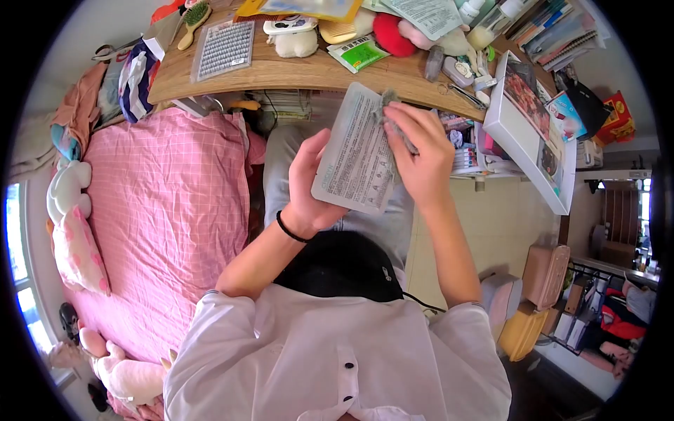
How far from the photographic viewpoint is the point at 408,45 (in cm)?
24.2

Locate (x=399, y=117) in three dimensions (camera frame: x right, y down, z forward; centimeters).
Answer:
(7.1, -10.9, 22.8)

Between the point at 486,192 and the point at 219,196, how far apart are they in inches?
58.01

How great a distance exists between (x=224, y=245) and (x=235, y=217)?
84 millimetres

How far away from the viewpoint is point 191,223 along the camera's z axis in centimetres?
44.7

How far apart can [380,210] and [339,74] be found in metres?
0.204

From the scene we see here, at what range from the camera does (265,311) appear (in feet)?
1.108

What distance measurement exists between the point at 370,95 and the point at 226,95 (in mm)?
510

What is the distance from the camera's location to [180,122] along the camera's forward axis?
0.412 m

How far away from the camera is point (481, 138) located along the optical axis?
437 mm

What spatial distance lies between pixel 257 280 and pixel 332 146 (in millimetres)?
222

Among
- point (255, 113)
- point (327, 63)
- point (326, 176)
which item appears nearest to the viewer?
point (326, 176)

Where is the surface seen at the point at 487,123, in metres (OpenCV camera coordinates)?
(0.247, -0.146, 0.273)

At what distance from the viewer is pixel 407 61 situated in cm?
27.3

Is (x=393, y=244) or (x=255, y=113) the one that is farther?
(x=255, y=113)

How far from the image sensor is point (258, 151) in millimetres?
591

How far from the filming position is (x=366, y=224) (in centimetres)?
45.6

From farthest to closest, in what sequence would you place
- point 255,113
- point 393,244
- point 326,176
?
point 255,113 > point 393,244 > point 326,176

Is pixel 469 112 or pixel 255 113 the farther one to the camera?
pixel 255 113

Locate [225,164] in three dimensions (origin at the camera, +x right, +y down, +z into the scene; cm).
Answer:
(-28.4, -11.9, 48.5)

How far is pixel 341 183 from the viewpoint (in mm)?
253

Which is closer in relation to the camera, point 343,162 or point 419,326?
point 343,162

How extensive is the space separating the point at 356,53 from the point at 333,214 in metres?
0.243
